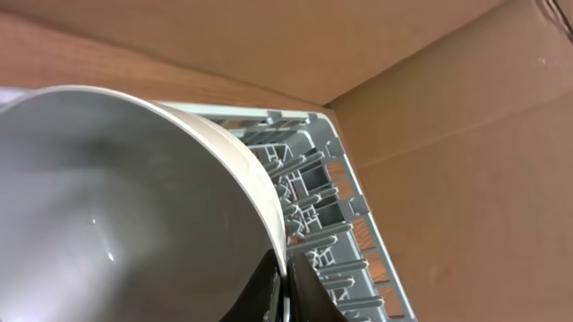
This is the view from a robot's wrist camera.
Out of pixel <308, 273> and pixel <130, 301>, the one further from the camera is pixel <130, 301>.
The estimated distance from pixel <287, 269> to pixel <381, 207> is 0.636 meters.
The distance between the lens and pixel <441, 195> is 0.595 meters.
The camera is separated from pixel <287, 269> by 0.083 meters.
